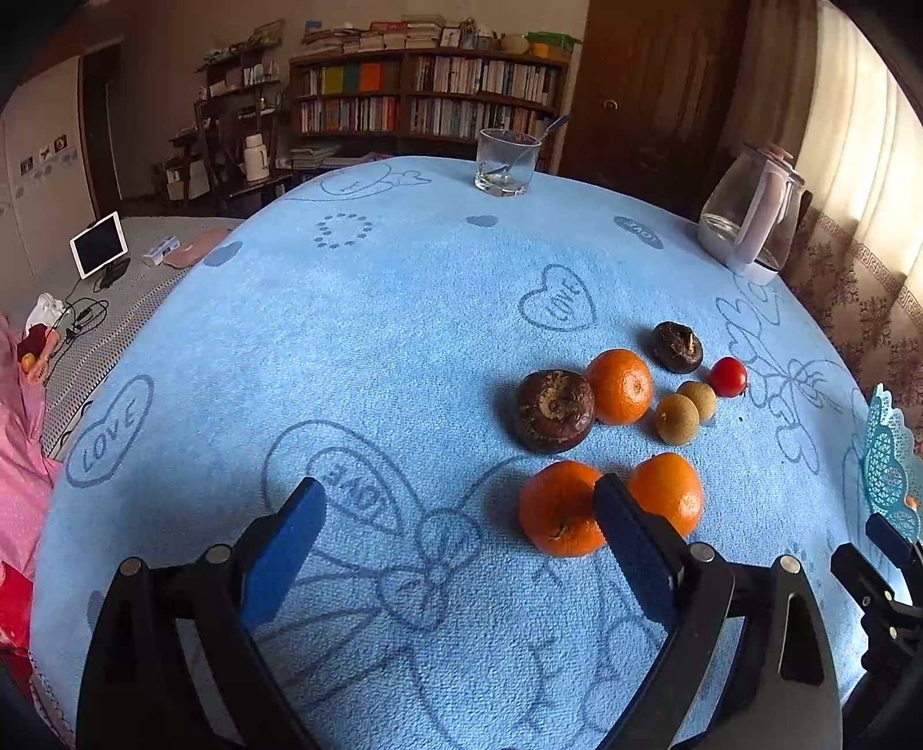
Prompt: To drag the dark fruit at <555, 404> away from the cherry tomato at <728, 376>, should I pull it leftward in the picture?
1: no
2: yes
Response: 2

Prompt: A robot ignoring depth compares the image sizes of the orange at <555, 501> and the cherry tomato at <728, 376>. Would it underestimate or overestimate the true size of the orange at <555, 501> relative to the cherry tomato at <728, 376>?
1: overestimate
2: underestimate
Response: 1

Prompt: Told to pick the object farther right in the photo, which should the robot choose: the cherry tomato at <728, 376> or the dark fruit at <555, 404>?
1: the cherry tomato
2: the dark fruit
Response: 1

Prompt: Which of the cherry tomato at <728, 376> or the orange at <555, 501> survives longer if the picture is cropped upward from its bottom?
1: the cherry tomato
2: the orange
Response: 1

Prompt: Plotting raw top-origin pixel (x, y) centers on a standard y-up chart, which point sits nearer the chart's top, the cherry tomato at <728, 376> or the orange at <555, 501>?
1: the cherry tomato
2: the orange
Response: 2

